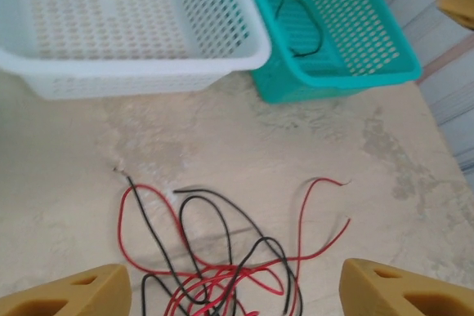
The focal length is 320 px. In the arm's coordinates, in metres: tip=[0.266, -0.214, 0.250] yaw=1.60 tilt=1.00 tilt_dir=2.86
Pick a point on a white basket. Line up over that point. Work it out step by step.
White basket: at (84, 30)
Spot straight below the gripper: (117, 304)
Gap right in the picture ≈ -0.088 m
Gap up in the picture ≈ 0.288 m
Picture right, in the arm's axes = (cos(yaw), sin(yaw)) = (cos(1.60), sin(1.60)) = (-0.029, 1.000)
Picture up, in the arm's axes = (-sin(yaw), cos(yaw)) = (-1.000, -0.029)
Move = gap right × picture right + gap up × picture up = -0.088 × (-0.029, 1.000) + 0.288 × (-1.000, -0.029) = (-0.285, -0.096) m
Target = tip + move = (0.266, -0.214) + (-0.285, -0.096) = (-0.019, -0.310) m
Distance to move = √((-0.285)² + (-0.096)²) = 0.301 m
Lined up to begin with (within 0.02 m)? 0.301 ≥ 0.02, so no
